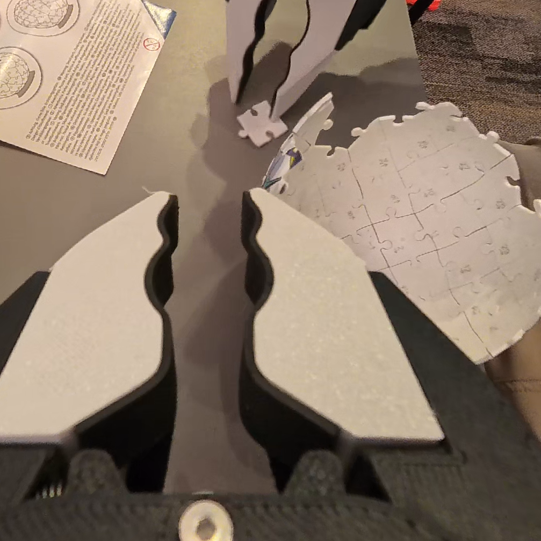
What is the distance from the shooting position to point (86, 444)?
0.206ft

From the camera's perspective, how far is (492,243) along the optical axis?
22.6 cm

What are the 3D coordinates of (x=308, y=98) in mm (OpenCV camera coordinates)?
(25, -127, 310)

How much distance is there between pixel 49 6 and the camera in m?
0.270

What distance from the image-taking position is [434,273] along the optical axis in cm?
24.2

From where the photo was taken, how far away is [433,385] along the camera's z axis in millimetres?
76

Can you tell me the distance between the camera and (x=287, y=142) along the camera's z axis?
194mm

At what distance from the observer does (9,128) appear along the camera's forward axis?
241 millimetres

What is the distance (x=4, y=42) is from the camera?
0.842 feet

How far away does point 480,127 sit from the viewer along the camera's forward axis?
4.323 feet
